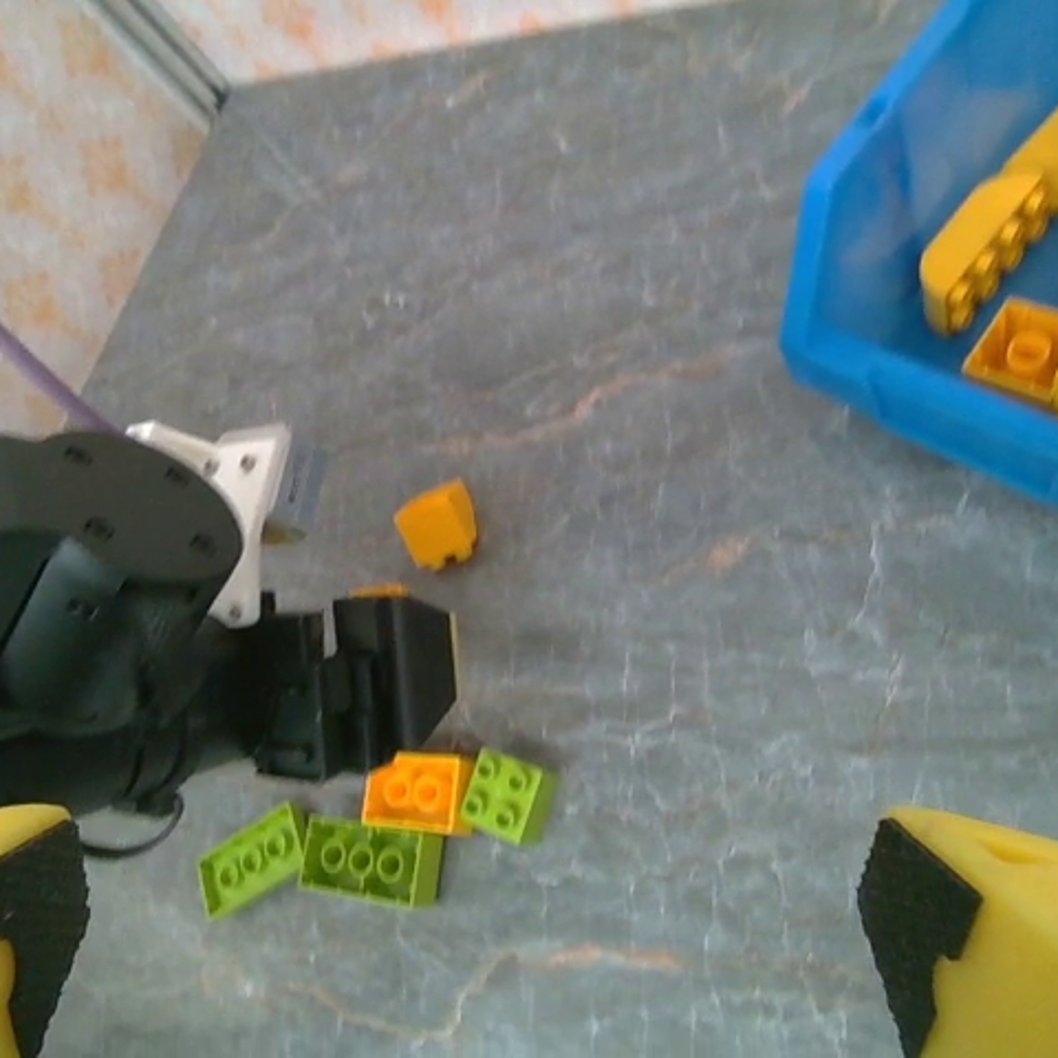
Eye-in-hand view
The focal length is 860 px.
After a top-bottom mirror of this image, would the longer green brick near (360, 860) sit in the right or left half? Left.
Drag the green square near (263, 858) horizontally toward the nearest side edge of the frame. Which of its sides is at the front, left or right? Left.
